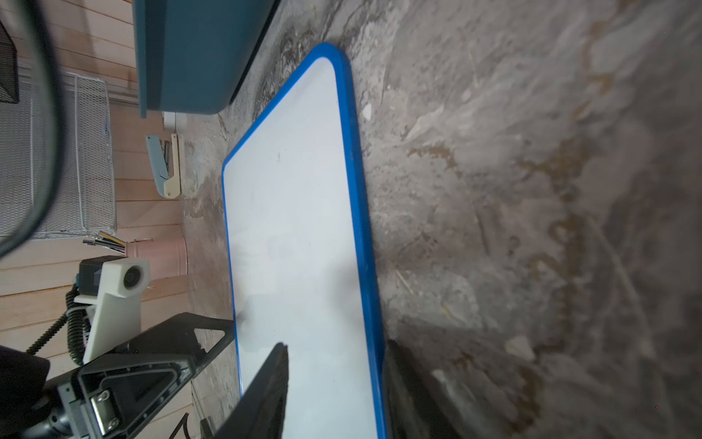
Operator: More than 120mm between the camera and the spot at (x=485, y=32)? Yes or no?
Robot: No
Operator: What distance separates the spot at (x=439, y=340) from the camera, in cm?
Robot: About 8.1cm
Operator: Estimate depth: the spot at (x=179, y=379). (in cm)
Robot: About 19.5cm
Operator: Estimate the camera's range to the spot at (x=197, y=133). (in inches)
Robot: About 16.0in
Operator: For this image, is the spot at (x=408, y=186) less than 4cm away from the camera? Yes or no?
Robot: No
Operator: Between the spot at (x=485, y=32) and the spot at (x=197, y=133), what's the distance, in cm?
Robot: About 44.3cm
